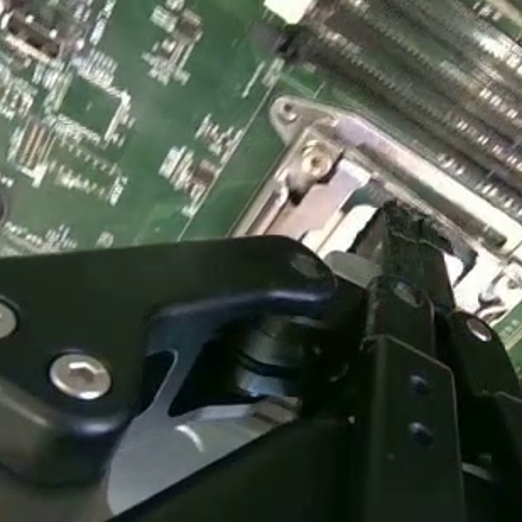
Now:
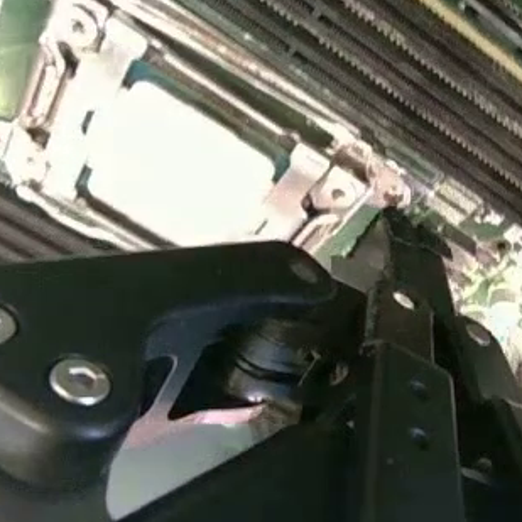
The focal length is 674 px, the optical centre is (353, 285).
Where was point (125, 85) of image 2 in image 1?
[343, 209]
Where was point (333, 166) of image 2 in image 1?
[509, 264]
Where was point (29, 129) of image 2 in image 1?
hidden
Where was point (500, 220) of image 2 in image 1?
out of view
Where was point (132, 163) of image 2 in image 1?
hidden
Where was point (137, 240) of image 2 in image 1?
hidden
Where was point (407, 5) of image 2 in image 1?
out of view
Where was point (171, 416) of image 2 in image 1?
on the gripper
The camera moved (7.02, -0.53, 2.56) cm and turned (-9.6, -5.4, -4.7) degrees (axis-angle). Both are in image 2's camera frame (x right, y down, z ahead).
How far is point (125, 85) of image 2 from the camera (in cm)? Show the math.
In image 1: (343, 209)
Lens distortion: small
Without the rotation = (343, 209) rotated by (9.6, 5.4, 4.7) degrees = (419, 93)
Disparity in x = 419 - 125 = 294 px
Pixels from centre = 419 - 353 = 66 px
Depth = (focal length · move right - pixels from centre · move ahead) / disparity = (674 · 7.02 - 66 · 2.56) / 294 = (4731.48 - 168.96) / 294 = 4562.52 / 294 = 15.5 cm
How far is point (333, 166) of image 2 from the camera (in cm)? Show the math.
In image 1: (509, 264)
Lens distortion: small
Without the rotation = (509, 264) rotated by (9.6, 5.4, 4.7) degrees = (587, 163)
Disparity in x = 587 - 333 = 254 px
Pixels from centre = 587 - 353 = 234 px
Depth = (focal length · move right - pixels from centre · move ahead) / disparity = (674 · 7.02 - 234 · 2.56) / 254 = (4731.48 - 599.04) / 254 = 4132.44 / 254 = 16.3 cm
